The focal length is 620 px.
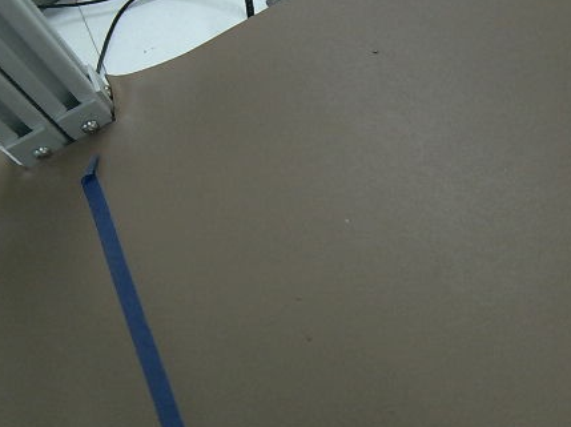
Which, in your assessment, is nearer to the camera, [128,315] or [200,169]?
[128,315]

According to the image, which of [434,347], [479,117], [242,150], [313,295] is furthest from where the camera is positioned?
[242,150]

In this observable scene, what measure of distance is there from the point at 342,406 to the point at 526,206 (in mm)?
129

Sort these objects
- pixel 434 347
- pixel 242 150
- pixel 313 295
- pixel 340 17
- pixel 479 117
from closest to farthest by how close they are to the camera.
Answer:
pixel 434 347
pixel 313 295
pixel 479 117
pixel 242 150
pixel 340 17

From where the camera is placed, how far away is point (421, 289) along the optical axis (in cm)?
28.7

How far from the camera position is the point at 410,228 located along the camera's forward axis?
0.30 meters

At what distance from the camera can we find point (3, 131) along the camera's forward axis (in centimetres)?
36.1

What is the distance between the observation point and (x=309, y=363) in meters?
0.28

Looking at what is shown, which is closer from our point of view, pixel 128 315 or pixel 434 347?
pixel 434 347

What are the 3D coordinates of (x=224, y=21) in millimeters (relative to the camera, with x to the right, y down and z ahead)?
(-56, -176, 567)

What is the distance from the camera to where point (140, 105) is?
0.39 m

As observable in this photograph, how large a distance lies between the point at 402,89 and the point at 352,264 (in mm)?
109

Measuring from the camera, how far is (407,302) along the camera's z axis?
28.6 centimetres

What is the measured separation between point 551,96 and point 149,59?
377 millimetres

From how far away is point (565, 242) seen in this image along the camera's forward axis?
0.28 metres

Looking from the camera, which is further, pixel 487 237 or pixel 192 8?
pixel 192 8

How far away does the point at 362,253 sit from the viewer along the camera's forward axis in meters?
0.30

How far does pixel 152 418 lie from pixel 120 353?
0.129ft

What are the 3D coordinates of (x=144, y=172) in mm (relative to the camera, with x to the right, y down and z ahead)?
(-82, -24, 367)

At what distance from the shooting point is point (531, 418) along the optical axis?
0.811 feet

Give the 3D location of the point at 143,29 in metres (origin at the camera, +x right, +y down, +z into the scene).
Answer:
(-0.135, -0.175, 0.594)

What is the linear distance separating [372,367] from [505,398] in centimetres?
5.8

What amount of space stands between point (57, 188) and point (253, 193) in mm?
126
